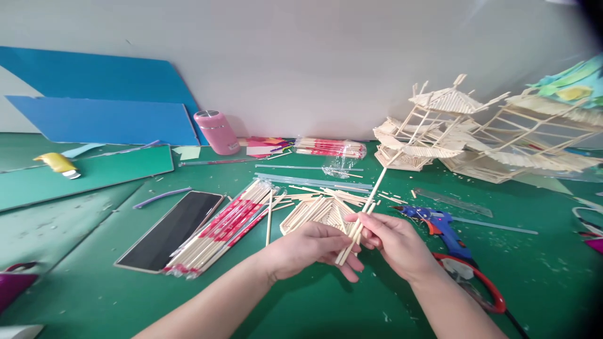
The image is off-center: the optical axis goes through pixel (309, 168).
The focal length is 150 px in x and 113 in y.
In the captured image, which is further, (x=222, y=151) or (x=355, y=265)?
(x=222, y=151)

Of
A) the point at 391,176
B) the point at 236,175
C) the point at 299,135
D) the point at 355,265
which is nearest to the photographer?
the point at 355,265

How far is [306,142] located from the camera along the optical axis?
0.472 m

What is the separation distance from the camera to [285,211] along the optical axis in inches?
12.28

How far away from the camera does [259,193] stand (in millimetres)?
323

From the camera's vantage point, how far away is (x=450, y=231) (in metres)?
0.281

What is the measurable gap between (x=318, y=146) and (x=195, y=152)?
0.361m

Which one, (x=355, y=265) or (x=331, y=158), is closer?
(x=355, y=265)

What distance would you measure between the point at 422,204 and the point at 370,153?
9.38 inches

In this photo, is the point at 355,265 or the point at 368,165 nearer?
the point at 355,265

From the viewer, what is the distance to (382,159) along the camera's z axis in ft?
1.527

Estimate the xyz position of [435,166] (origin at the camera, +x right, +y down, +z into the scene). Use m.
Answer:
(0.402, -0.009, 0.472)

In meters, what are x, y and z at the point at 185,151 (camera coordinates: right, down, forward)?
(-0.359, -0.064, 0.427)

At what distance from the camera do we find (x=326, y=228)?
0.190 metres

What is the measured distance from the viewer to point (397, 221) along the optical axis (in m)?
0.193

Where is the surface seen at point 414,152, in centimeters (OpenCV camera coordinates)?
(24.3, -5.0, 34.4)

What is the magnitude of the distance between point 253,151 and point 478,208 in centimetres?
60.9

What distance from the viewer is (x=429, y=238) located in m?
0.287

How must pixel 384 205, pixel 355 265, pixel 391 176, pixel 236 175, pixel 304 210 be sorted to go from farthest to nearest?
1. pixel 391 176
2. pixel 236 175
3. pixel 384 205
4. pixel 304 210
5. pixel 355 265

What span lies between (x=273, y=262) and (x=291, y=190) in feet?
0.688

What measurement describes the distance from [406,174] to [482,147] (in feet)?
0.584

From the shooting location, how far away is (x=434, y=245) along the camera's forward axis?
27.9 cm

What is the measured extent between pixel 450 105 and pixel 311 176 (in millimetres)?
345
